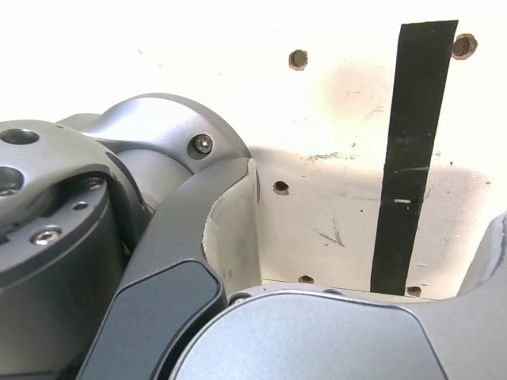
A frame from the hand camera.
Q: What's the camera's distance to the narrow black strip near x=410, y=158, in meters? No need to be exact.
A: 0.15
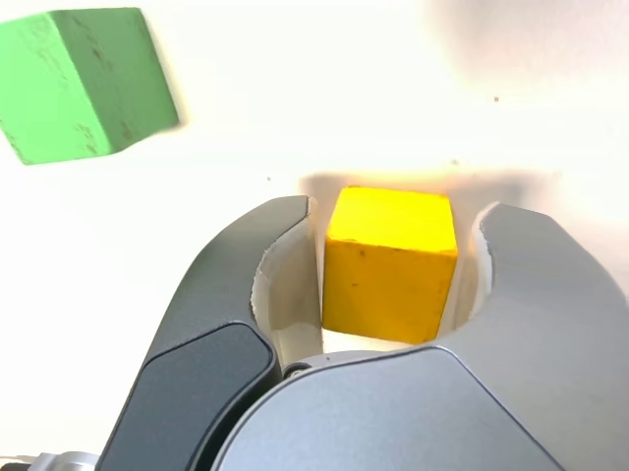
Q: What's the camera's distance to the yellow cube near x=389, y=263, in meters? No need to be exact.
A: 0.11
